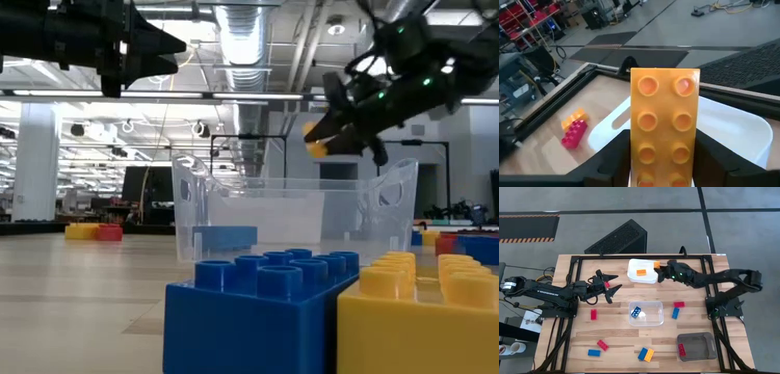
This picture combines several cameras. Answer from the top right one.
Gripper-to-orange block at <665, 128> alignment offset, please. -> Roughly 0.2 centimeters right and 1.4 centimeters up.
